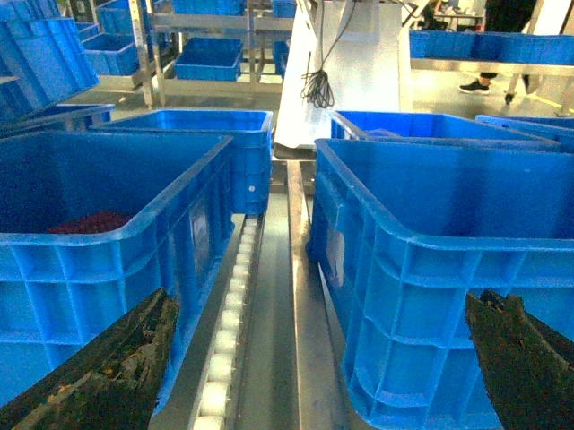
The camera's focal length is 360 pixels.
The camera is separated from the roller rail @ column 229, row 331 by 0.414 meters.
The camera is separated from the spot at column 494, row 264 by 0.213 meters.
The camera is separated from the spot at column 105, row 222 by 0.576 meters.
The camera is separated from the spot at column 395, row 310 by 0.230 meters.
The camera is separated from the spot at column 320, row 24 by 1.236 meters.
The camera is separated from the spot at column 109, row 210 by 0.652 meters.
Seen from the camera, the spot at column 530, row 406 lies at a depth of 0.080 meters.
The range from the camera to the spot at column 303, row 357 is 0.339 meters.
